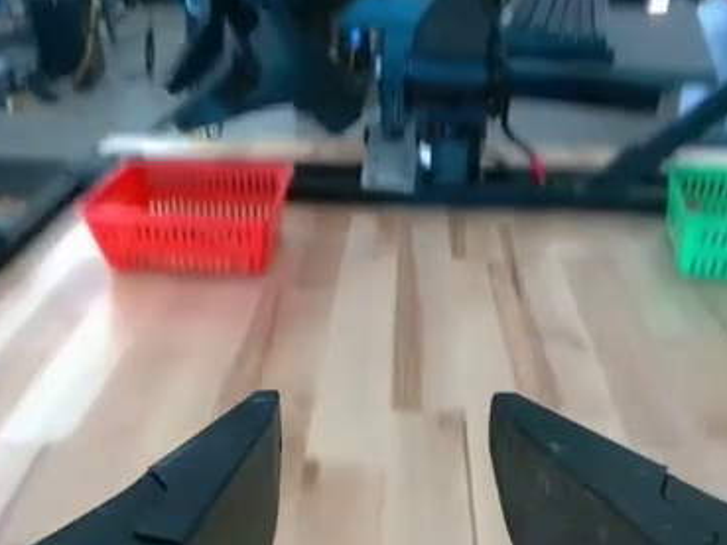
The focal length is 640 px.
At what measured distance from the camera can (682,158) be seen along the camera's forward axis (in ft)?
2.115

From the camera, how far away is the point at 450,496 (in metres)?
0.313

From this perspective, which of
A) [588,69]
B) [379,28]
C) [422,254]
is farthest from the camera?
[379,28]

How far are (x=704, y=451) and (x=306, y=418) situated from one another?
0.216 m

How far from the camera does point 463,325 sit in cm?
44.1

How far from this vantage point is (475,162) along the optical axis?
0.600 m

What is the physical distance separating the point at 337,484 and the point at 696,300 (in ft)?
1.014

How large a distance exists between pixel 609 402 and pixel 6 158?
10.502 feet

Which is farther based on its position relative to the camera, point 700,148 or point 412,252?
point 700,148

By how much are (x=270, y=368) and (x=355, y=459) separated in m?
0.091

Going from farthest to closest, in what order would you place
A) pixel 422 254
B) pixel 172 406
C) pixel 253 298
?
pixel 422 254
pixel 253 298
pixel 172 406

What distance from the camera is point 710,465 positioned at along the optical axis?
336mm

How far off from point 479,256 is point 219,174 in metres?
0.235

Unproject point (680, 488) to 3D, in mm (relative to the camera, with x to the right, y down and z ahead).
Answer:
(35, 24, 72)

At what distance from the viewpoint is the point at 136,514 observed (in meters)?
0.062

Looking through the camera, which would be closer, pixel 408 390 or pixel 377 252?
pixel 408 390

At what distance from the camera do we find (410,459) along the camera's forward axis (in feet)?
1.097

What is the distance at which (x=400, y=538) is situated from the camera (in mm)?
291

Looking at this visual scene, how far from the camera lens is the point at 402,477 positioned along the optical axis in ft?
1.061

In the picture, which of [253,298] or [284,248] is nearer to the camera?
[253,298]

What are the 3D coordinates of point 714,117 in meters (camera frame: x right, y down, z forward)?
(0.295, -0.130, 0.559)

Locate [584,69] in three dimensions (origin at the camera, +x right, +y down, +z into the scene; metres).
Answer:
(0.275, -0.253, 0.828)

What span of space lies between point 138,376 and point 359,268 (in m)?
0.193
